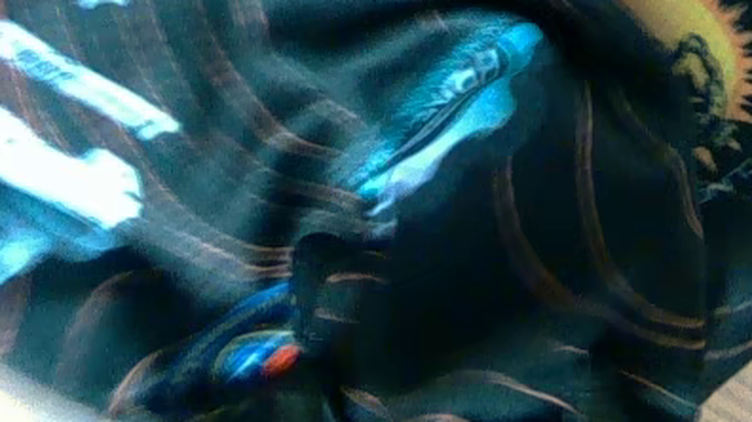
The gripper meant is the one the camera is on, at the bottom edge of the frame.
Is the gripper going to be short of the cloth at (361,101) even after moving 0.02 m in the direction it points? yes
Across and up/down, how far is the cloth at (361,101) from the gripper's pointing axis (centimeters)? Move the gripper 1.5 cm to the left and 3.8 cm up.
